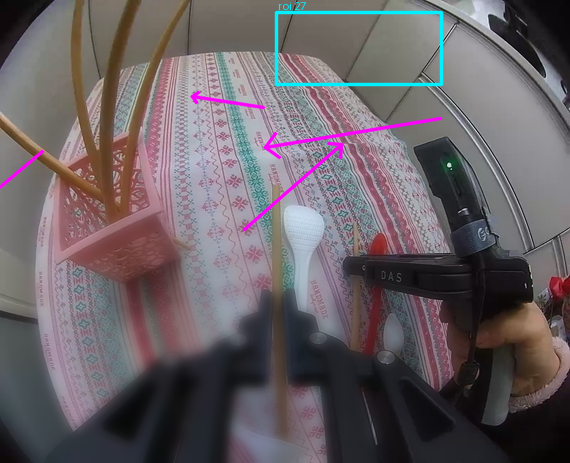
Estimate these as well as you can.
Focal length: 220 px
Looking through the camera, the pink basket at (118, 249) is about 11.6 centimetres away.
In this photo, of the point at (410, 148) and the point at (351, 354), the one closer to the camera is the point at (351, 354).
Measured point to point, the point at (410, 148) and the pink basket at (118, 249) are 97.4 centimetres apart.
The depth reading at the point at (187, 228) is 20.6 centimetres.
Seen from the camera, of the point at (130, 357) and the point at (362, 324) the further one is the point at (362, 324).
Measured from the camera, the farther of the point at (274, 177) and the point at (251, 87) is the point at (251, 87).
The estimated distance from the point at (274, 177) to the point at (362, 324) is 19.6 centimetres.
